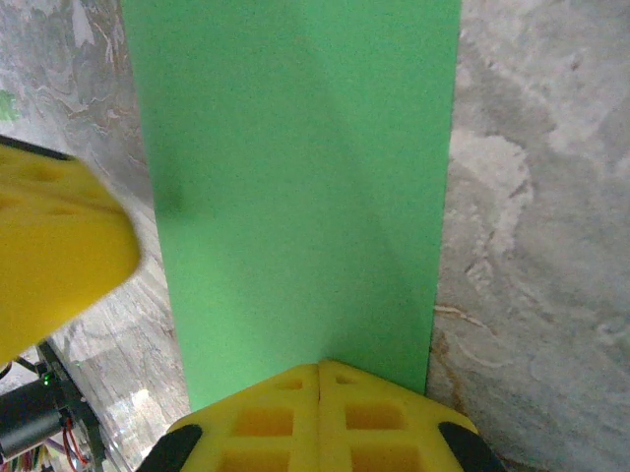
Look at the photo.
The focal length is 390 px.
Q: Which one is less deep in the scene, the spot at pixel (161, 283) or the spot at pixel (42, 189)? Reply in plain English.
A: In the depth comparison of the spot at pixel (161, 283) and the spot at pixel (42, 189), the closer one is the spot at pixel (42, 189).
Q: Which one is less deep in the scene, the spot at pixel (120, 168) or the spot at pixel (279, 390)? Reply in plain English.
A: In the depth comparison of the spot at pixel (120, 168) and the spot at pixel (279, 390), the closer one is the spot at pixel (279, 390).
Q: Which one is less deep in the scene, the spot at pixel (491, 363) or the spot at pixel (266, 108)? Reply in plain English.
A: In the depth comparison of the spot at pixel (491, 363) and the spot at pixel (266, 108), the closer one is the spot at pixel (491, 363).
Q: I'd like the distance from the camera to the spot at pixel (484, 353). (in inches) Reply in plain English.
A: The distance between the lens and the spot at pixel (484, 353) is 2.5 in.
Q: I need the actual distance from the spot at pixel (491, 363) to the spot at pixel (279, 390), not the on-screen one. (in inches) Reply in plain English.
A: distance from the spot at pixel (491, 363) to the spot at pixel (279, 390) is roughly 1.6 in
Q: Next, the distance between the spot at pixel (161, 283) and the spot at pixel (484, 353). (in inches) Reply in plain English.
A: The vector from the spot at pixel (161, 283) to the spot at pixel (484, 353) has a length of 5.1 in.
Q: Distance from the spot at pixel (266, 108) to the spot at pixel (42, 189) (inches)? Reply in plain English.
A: The distance of the spot at pixel (42, 189) from the spot at pixel (266, 108) is about 2.2 in.
